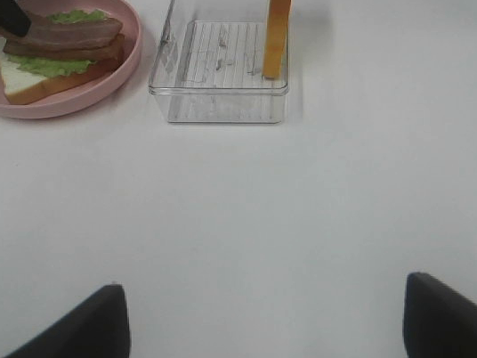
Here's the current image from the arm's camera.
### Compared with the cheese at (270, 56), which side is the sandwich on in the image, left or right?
Left

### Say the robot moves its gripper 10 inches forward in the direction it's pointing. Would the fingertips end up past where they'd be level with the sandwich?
No

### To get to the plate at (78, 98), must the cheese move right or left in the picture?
Left

